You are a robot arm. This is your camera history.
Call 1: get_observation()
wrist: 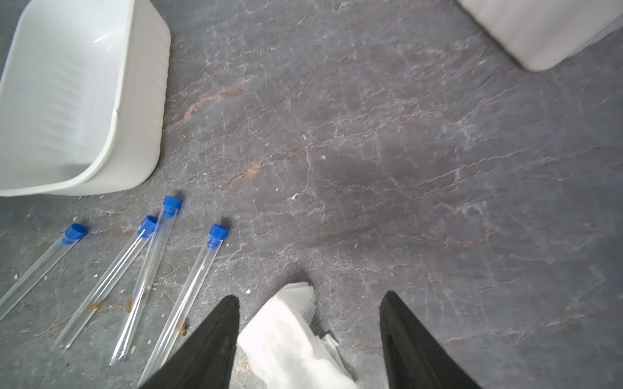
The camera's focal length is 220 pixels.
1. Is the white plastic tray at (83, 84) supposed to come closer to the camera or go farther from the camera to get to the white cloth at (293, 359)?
Closer
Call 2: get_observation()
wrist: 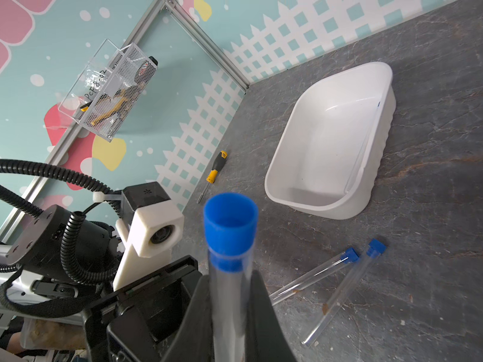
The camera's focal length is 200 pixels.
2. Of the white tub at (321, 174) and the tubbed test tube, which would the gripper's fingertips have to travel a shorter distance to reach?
The tubbed test tube
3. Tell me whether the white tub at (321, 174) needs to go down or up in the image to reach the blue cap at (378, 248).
Down
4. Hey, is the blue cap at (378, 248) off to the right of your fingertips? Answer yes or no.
Yes
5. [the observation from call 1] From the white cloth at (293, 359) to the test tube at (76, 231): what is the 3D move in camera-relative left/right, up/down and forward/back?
251 mm left, 83 mm up, 72 mm forward
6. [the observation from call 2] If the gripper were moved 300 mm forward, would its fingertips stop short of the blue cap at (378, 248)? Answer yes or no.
No
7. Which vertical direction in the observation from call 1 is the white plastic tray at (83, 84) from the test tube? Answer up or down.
Up
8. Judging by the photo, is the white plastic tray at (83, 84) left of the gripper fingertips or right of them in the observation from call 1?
Left
